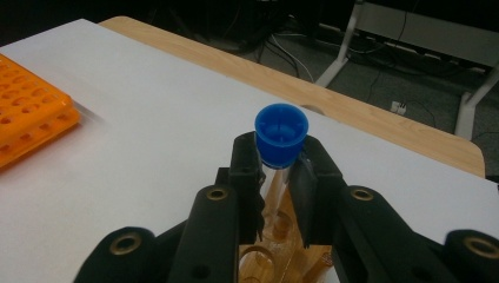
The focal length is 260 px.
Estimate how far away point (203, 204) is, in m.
0.066
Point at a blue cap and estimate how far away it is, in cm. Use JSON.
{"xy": [281, 122], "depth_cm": 8.5}
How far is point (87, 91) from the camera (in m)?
0.397
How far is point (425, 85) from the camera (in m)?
1.568
